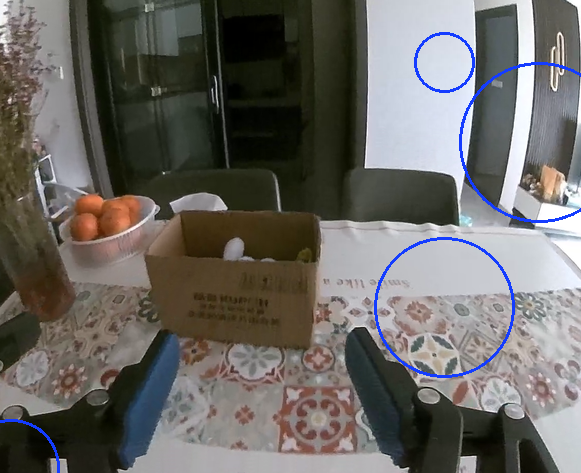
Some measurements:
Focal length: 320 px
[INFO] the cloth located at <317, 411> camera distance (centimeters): 35.3
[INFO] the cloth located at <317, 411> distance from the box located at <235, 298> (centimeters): 18.3
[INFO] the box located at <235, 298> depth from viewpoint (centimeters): 40.3
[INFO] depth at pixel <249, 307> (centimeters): 40.8
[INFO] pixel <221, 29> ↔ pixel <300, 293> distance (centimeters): 154.4
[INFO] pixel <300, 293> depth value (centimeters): 38.8
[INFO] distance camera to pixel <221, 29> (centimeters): 135.7
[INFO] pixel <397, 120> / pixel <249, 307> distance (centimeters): 136.6
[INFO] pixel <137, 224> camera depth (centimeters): 64.2
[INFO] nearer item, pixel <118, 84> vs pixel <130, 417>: pixel <130, 417>
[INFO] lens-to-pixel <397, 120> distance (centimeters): 143.9
